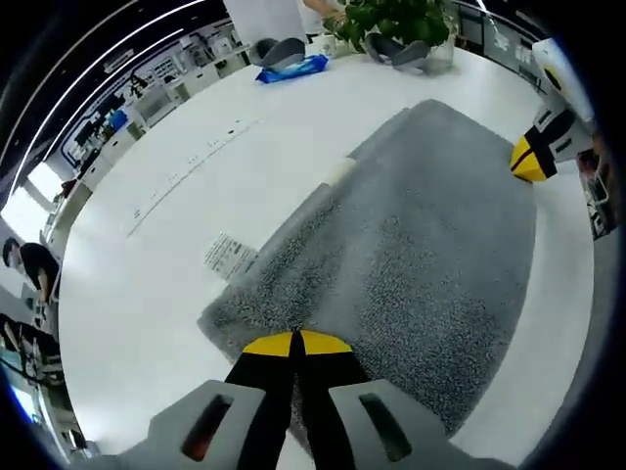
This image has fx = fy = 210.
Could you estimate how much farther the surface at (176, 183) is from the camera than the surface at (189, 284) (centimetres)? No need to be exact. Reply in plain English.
Relative to the surface at (189, 284), the surface at (176, 183) is further back by 9 centimeters.
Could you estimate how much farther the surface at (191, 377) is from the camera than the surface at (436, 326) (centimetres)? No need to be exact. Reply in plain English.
Relative to the surface at (436, 326), the surface at (191, 377) is further back by 2 centimeters.
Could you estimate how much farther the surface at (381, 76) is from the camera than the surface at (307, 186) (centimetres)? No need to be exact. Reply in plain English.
Relative to the surface at (307, 186), the surface at (381, 76) is further back by 12 centimeters.
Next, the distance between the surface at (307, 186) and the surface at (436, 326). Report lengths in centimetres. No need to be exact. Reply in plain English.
Measured point to point, the surface at (307, 186) and the surface at (436, 326) are 15 centimeters apart.
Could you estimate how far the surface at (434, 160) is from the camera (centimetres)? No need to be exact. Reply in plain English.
The surface at (434, 160) lies at roughly 16 centimeters from the camera.
